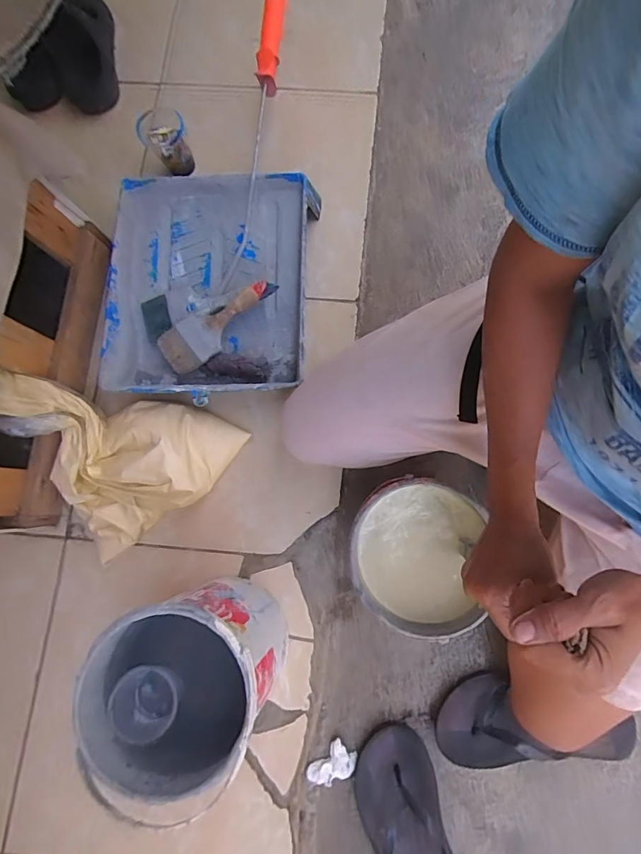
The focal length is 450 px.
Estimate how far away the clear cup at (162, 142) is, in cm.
70.4
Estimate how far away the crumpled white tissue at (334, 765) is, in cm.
63.0
